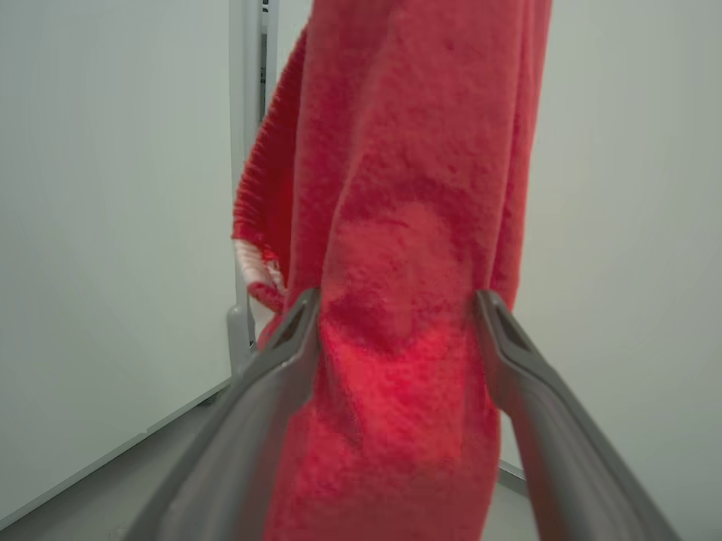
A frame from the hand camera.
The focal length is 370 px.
- What's the depth of the spot at [115, 234] in this frame?
A) 17.4 cm
B) 30.0 cm
C) 51.8 cm
D) 89.6 cm
- C
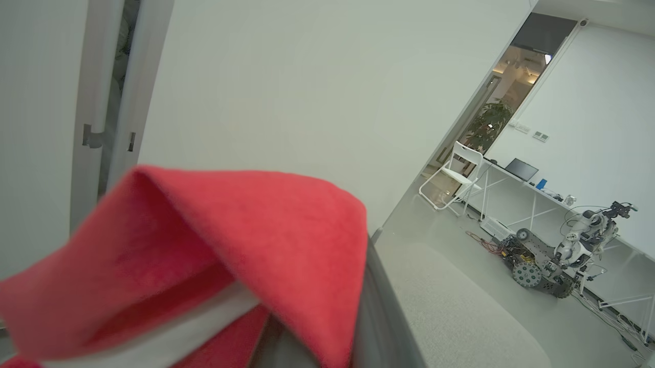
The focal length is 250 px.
- What's the depth of the spot at [157, 41] in this frame?
A) 34.7 cm
B) 53.2 cm
- A
